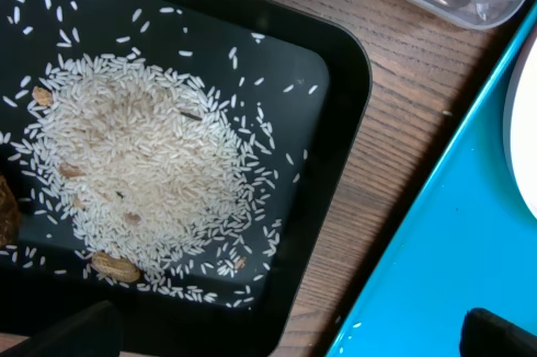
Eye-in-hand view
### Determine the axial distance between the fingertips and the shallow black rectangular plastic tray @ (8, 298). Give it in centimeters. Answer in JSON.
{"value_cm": 8.3}

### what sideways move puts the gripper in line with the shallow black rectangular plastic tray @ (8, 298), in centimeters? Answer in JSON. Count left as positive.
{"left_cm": 16.1}

